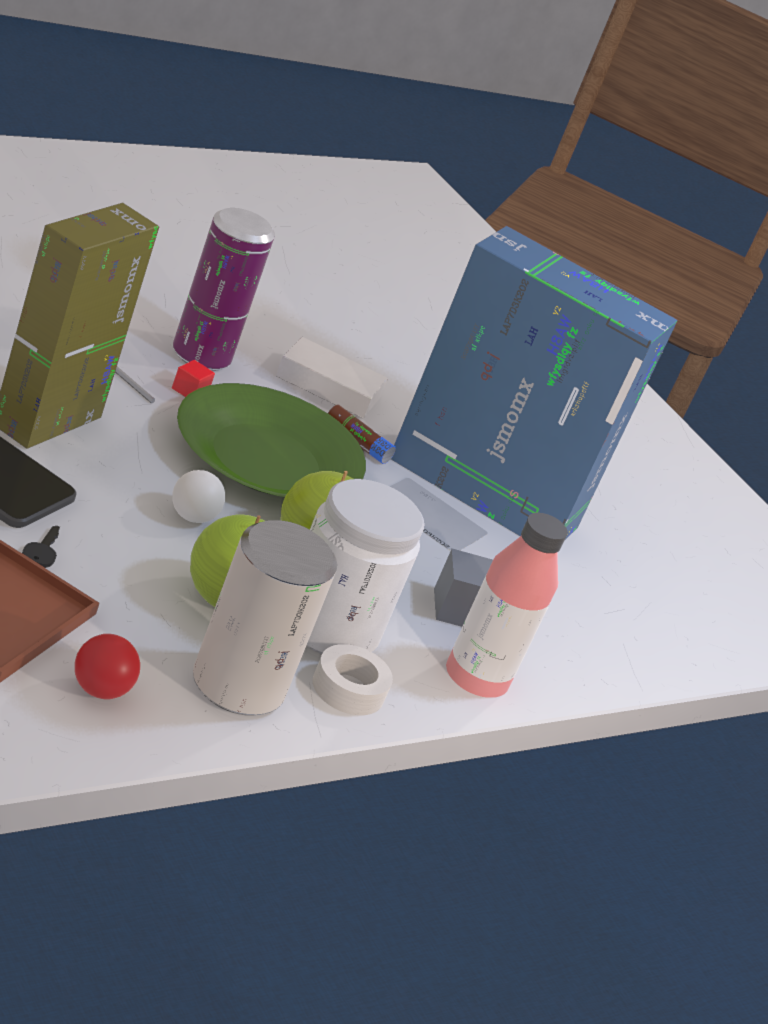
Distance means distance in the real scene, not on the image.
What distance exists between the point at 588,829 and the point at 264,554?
158.6 cm

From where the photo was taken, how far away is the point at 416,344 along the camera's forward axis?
183.0 cm

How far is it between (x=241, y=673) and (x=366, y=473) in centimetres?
36.5

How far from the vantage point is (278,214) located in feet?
6.43

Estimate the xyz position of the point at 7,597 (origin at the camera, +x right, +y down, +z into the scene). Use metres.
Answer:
(-0.256, 0.058, 1.322)

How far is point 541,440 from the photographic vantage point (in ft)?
5.15

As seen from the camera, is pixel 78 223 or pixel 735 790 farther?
pixel 735 790

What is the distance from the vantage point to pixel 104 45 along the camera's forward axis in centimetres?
443.8

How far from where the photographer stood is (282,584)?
4.083ft

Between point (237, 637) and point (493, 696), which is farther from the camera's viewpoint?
point (493, 696)

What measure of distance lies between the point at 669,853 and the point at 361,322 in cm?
121.5

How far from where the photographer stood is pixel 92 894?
2327mm

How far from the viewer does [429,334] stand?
1.86 metres

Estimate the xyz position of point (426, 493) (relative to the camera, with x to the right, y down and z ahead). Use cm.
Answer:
(3.5, -1.5, 161.8)

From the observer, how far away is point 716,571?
1.68 metres

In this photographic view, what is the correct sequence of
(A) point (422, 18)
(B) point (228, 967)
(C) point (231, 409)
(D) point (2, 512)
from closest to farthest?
1. (D) point (2, 512)
2. (C) point (231, 409)
3. (B) point (228, 967)
4. (A) point (422, 18)

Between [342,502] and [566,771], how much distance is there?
5.093ft
